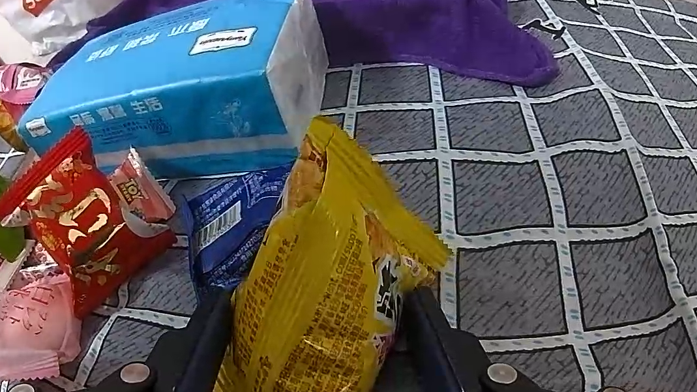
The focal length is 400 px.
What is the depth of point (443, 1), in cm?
18.3
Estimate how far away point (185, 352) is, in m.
0.083
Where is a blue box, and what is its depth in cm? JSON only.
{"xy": [214, 86], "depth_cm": 14.0}
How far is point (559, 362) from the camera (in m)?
0.094
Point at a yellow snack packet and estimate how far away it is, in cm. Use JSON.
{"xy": [341, 254], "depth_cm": 9.7}
